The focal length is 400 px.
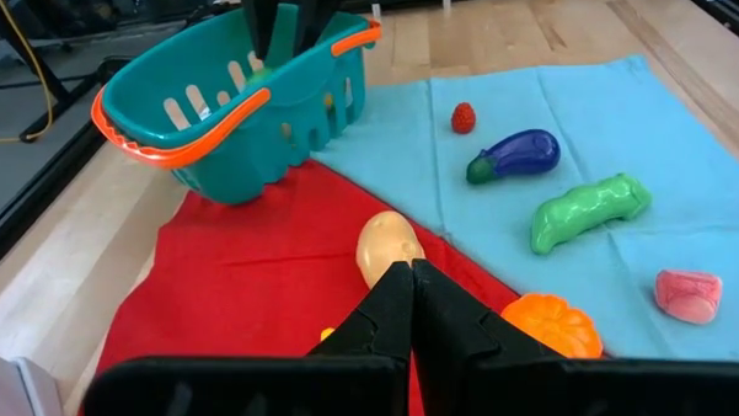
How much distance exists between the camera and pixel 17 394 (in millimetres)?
208

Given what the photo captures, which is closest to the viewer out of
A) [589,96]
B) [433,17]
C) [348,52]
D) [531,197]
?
[531,197]

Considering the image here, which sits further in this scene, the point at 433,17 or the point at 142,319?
the point at 433,17

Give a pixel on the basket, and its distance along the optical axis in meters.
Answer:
(224,110), 0.267 meters

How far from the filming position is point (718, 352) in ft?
0.658

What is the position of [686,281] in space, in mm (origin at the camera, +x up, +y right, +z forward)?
(-39, 171, 210)

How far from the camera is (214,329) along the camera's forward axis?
0.253m

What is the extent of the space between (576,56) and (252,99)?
36.5 centimetres

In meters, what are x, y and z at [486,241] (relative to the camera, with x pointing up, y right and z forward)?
(-0.023, 0.081, 0.274)

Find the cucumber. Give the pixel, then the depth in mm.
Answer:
(589, 208), 257 mm

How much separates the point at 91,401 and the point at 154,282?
28.7 centimetres

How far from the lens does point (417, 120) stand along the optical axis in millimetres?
395

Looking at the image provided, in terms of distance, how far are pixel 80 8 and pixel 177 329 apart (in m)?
4.107

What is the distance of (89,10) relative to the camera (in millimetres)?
3293

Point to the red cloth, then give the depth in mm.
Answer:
[247,276], 285 mm

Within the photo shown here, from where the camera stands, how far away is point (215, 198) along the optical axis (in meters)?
0.328

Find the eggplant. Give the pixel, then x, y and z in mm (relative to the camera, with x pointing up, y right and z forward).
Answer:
(518,155), at (40, 114, 304)

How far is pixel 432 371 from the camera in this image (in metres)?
0.080

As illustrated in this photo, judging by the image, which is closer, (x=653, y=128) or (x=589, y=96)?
(x=653, y=128)

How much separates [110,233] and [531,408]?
1.297 ft

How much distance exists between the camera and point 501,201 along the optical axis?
301 millimetres
